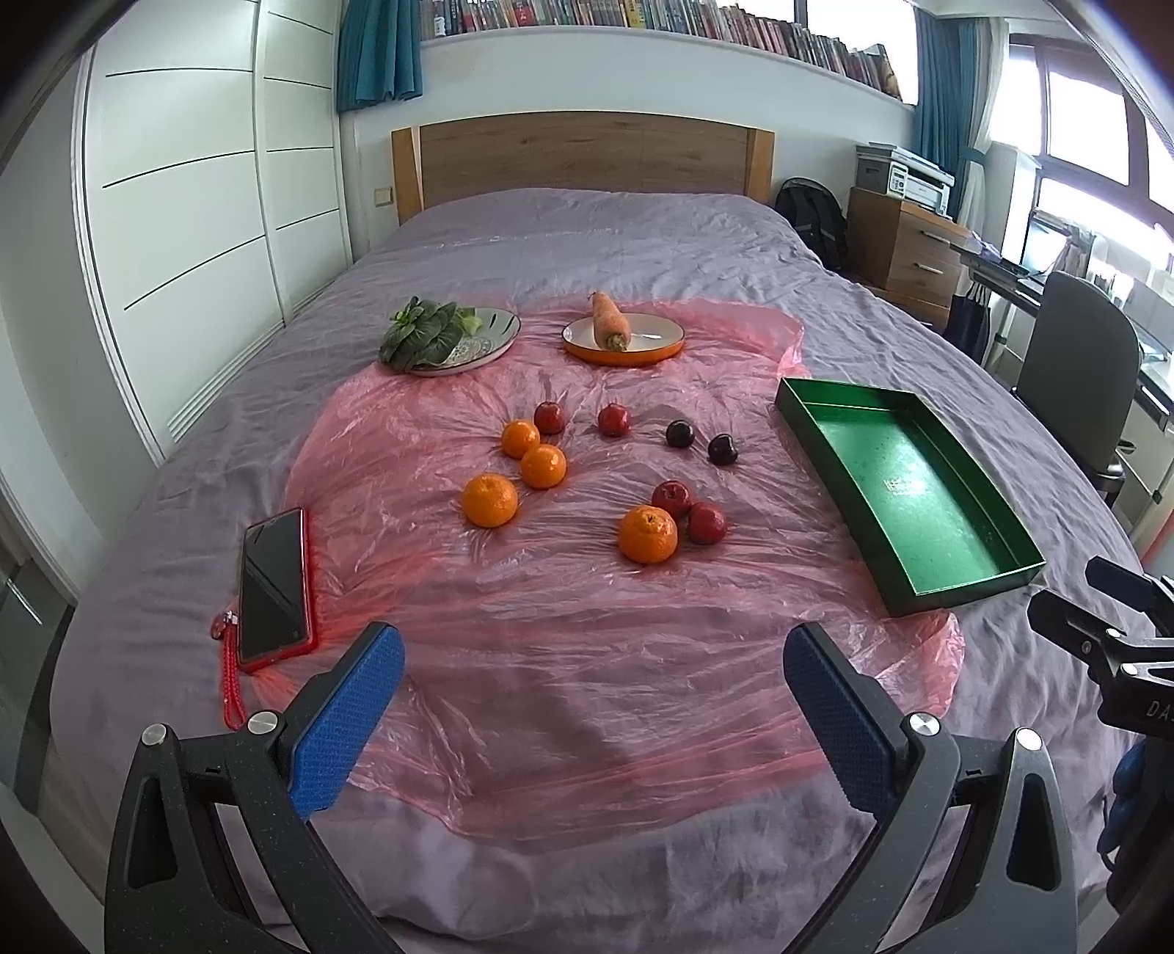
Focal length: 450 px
Q1. To reach the red case near (307, 643), which way would the large orange near (646, 528) need to slide across the image, right or left?
A1. left

Q2. Estimate the width of the large orange near (646, 528): is it above 70 millimeters?
A2. No

Q3. Tell me the move, in the camera's own directions (left/right, up/down, forward/back), that brings the red case near (307, 643) to where the carrot near (613, 332) is. Report lengths in mm. Roughly is fine. Positive means right and up and forward.
A3. 237, 318, 286

Q4. To get the large orange near (646, 528) onto the carrot, is the required image direction down or up?
A4. up

Q5. Moving the large orange near (646, 528) so it sits at the carrot: farther from the camera, or closer to the camera?
A5. farther

Q6. Answer right or left: where is the green tray near (939, 538) relative to the carrot in the photo?
A6. right

